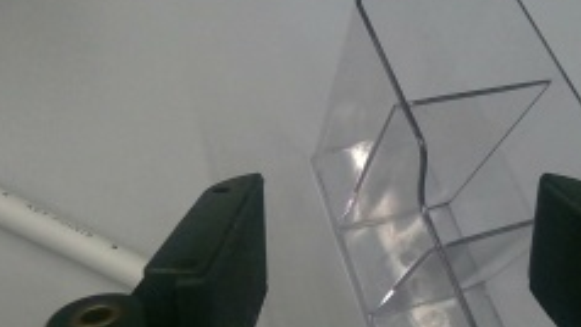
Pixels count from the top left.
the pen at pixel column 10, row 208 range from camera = 21.5 cm.
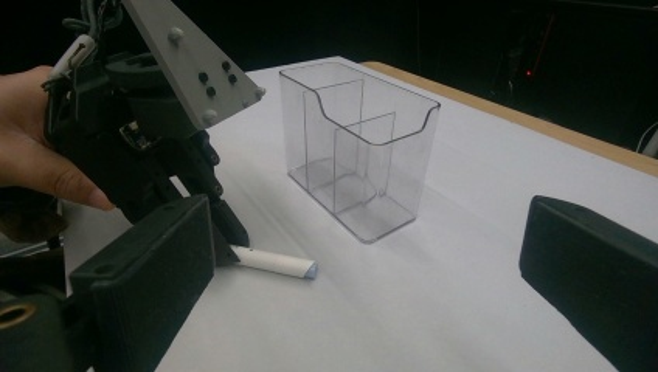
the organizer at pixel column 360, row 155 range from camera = 22.3 cm.
